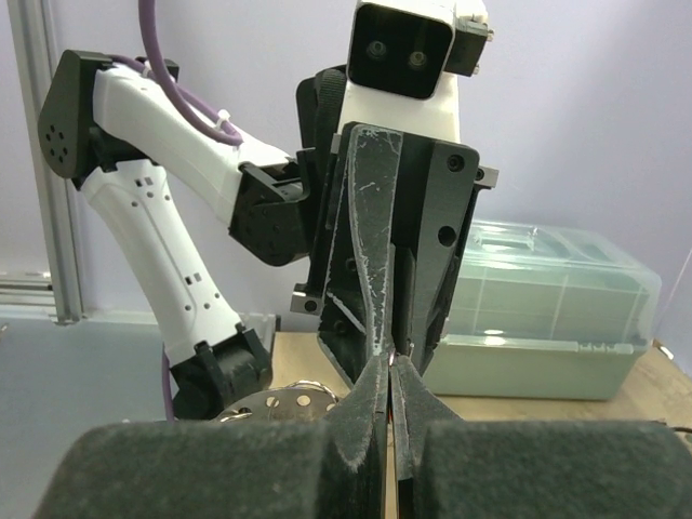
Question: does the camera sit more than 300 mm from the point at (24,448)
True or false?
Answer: true

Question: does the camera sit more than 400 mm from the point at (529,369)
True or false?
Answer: true

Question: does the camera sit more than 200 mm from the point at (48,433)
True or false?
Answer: true

